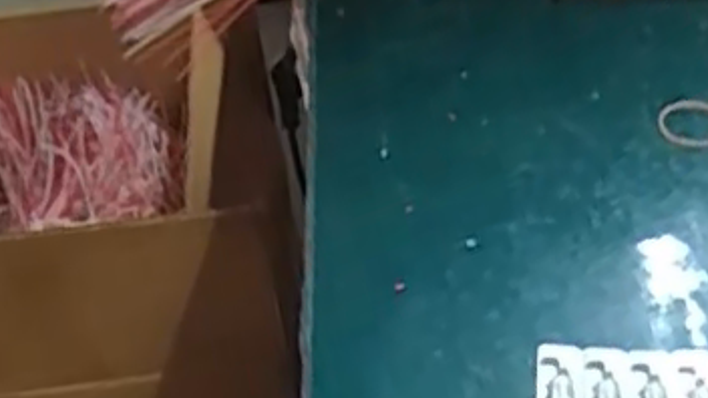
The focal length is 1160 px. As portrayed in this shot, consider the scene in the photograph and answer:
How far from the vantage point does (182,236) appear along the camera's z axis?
0.807 m

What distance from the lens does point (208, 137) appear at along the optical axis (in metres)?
0.886

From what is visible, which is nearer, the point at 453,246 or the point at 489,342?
the point at 489,342

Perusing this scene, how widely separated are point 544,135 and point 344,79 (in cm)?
13.1

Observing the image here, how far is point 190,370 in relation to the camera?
2.865 feet

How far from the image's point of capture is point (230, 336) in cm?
84.9

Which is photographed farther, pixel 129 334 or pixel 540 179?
pixel 129 334

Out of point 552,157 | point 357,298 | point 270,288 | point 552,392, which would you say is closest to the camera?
point 552,392

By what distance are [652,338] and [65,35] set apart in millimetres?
788

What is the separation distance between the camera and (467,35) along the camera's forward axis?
59.9cm

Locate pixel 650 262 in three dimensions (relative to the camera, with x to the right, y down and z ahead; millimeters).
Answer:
(109, 23, 427)

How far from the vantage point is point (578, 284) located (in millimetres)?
430

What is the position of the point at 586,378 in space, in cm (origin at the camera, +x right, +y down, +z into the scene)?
(7.8, 6.0, 38.8)

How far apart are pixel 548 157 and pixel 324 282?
11.2 cm

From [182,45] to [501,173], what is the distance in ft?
2.235

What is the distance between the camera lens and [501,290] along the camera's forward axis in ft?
1.403

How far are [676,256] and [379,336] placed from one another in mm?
115

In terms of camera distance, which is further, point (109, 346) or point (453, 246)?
point (109, 346)

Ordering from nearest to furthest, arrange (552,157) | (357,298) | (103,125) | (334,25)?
1. (357,298)
2. (552,157)
3. (334,25)
4. (103,125)

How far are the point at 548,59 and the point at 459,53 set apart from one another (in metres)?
0.055

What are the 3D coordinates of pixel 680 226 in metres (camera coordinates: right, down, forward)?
(0.125, 0.010, 0.445)

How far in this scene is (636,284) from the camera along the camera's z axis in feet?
1.389

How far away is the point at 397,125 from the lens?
0.532 m
